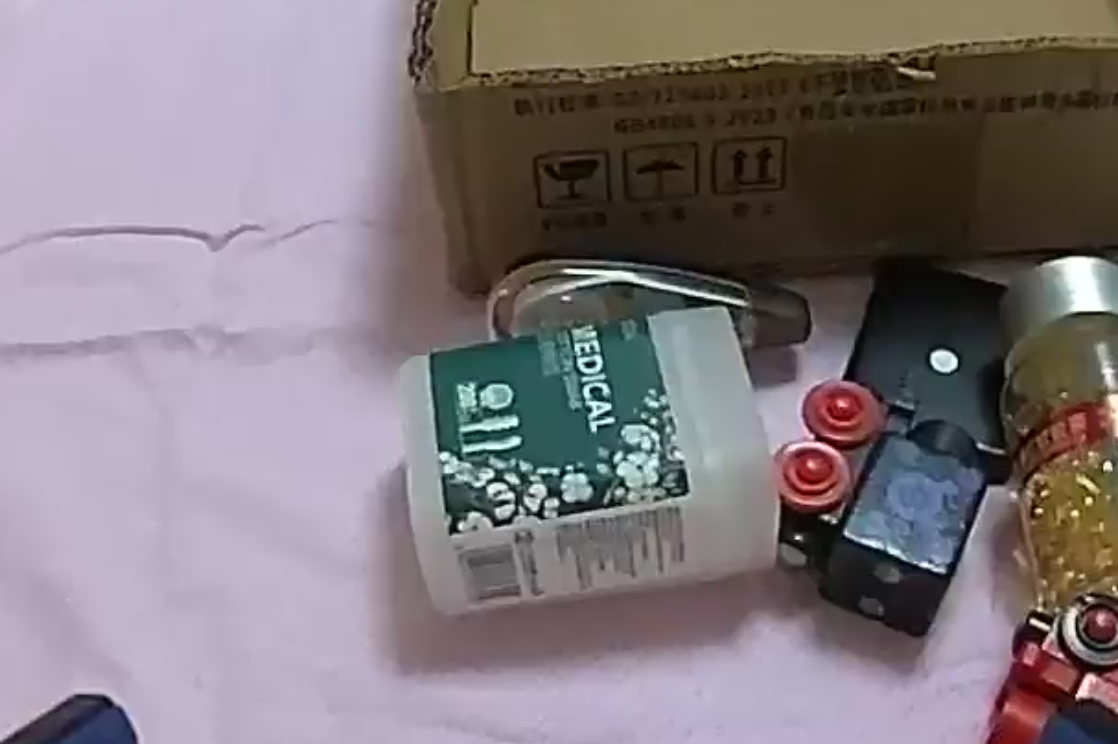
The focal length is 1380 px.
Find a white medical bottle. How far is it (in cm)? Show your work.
Location: (577, 463)
Edge pixels: (406, 487), (766, 435)
Size in the image = √((766 - 406)² + (487 - 435)²) = 364 px
True size ≈ 8.1 cm
Distance = focal length · true size / size in the image = 1380 · 8.1 / 364 = 30.7 cm
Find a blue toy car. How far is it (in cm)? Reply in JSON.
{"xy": [901, 522], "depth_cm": 30.8}
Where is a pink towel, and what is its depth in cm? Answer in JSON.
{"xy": [164, 439], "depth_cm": 36.5}
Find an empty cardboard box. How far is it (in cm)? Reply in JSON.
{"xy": [842, 144], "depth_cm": 36.2}
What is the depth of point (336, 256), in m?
0.410
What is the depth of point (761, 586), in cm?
33.0
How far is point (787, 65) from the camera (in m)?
0.341
